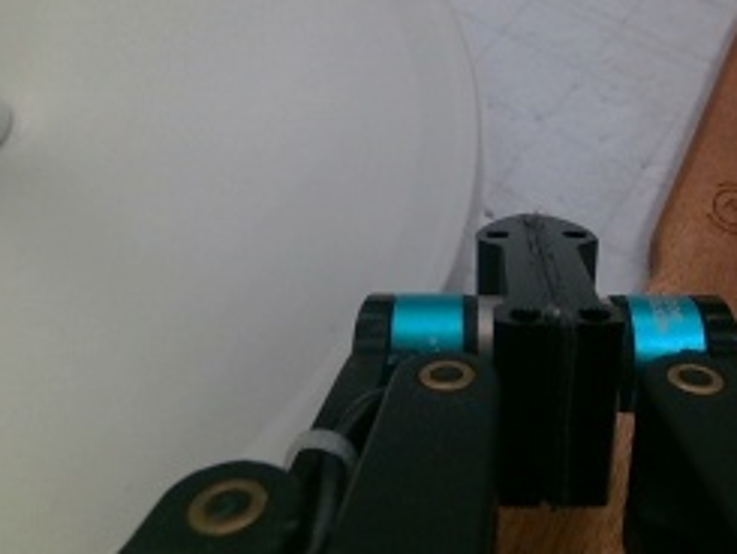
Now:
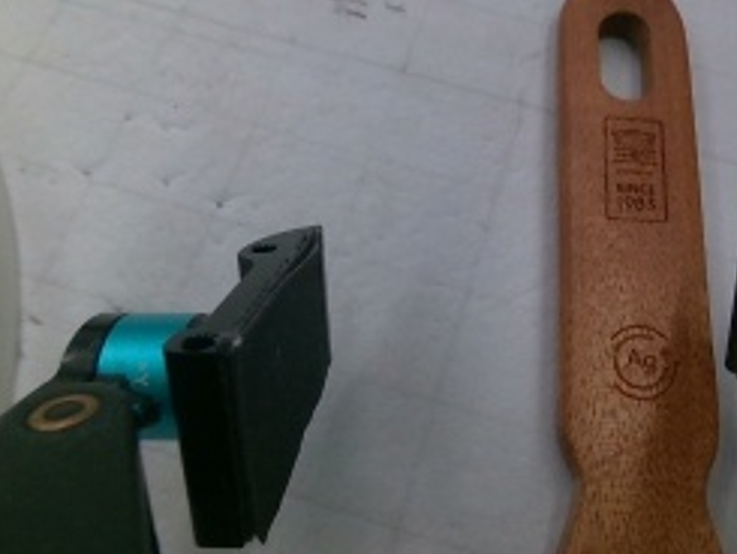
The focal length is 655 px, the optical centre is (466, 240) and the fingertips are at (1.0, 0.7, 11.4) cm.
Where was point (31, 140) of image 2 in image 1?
[499, 86]
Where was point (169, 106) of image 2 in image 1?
[608, 87]
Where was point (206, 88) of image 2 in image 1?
[638, 80]
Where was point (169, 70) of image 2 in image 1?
[610, 61]
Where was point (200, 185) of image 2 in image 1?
[629, 148]
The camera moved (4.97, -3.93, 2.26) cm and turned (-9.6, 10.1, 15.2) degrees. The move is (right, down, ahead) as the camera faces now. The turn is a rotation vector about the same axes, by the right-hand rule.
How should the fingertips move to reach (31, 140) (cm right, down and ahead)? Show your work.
In image 1: (499, 86)
Lens distortion: small
With the camera's turn undone = (499, 86) rotated by (9.6, -10.1, -15.2) degrees = (323, -25)
Disparity in x = 323 - 31 = 292 px
Pixels from centre = 323 - 466 = -143 px
Depth = (focal length * move right - pixels from centre * move ahead) / disparity = (655 * 4.97 - (-143) * 2.26) / 292 = (3255.35 - (-323.18)) / 292 = 3578.53 / 292 = 12.3 cm
Right of the camera = (x - centre x) * depth / focal length = (31 - 466) * 12.3 / 655 = -8.2 cm
Down from the camera = (y - centre y) * depth / focal length = (140 - 240) * 12.3 / 655 = -1.9 cm
Offset = (right, down, depth) - fingertips = (-8.2, -1.9, 12.3) - (1.0, 0.7, 11.4) = (-9.2, -2.6, 0.9) cm
Would closing now pinch that exact spot? no
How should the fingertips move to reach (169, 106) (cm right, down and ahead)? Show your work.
In image 1: (608, 87)
Lens distortion: small
With the camera's turn undone = (608, 87) rotated by (9.6, -10.1, -15.2) degrees = (435, -48)
Disparity in x = 435 - 169 = 266 px
Pixels from centre = 435 - 466 = -31 px
Depth = (focal length * move right - pixels from centre * move ahead) / disparity = (655 * 4.97 - (-31) * 2.26) / 266 = (3255.35 - (-70.06)) / 266 = 3325.41 / 266 = 12.5 cm
Right of the camera = (x - centre x) * depth / focal length = (169 - 466) * 12.5 / 655 = -5.7 cm
Down from the camera = (y - centre y) * depth / focal length = (106 - 240) * 12.5 / 655 = -2.6 cm
Offset = (right, down, depth) - fingertips = (-5.7, -2.6, 12.5) - (1.0, 0.7, 11.4) = (-6.7, -3.3, 1.1) cm
Would closing now pinch that exact spot? no
